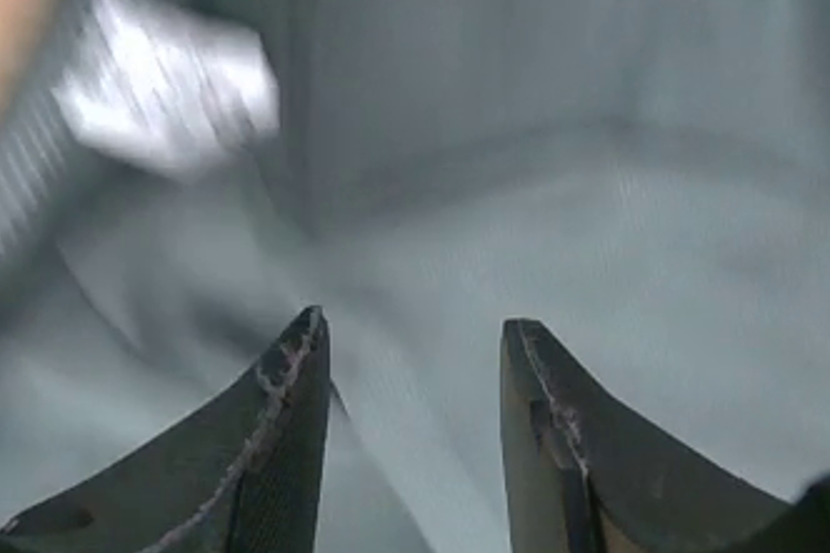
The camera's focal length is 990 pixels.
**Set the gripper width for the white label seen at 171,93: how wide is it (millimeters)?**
34 millimeters

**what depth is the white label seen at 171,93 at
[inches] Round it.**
6 inches

